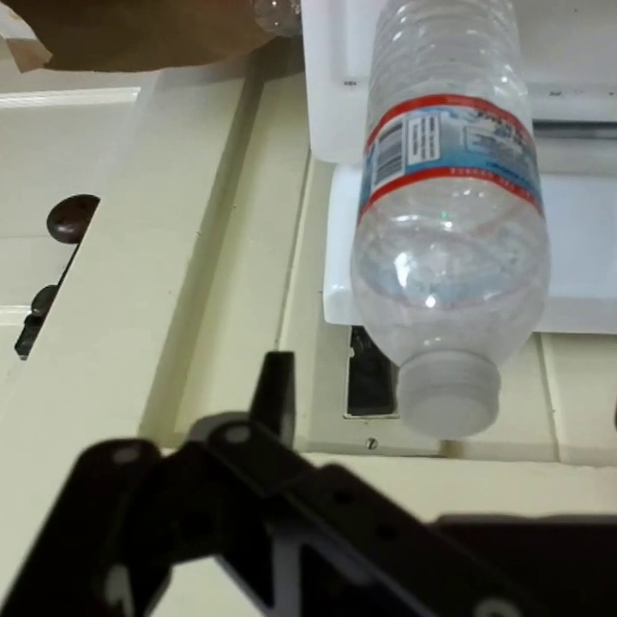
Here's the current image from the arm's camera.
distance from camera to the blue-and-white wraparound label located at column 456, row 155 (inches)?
7 in.
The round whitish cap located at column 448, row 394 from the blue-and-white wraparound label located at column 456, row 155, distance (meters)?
0.07 m.
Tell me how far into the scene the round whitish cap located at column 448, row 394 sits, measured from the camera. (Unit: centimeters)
17 cm.
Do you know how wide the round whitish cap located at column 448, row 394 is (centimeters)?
3 cm.
